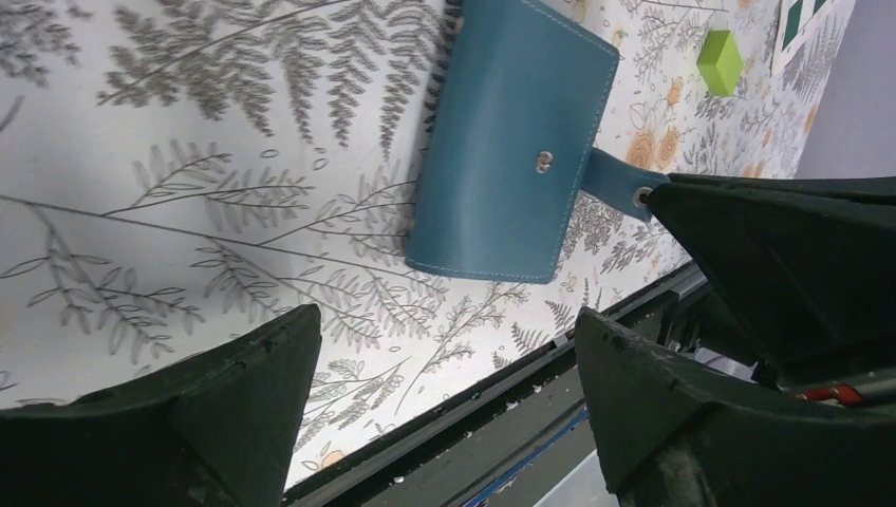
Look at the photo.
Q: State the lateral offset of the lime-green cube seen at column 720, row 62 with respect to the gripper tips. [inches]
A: right 7.3 in
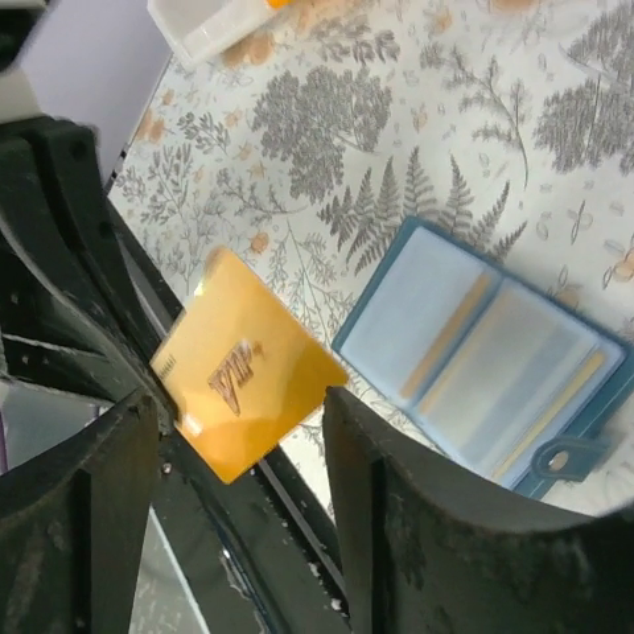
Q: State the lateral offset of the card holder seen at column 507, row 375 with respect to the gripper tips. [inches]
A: right 5.4 in
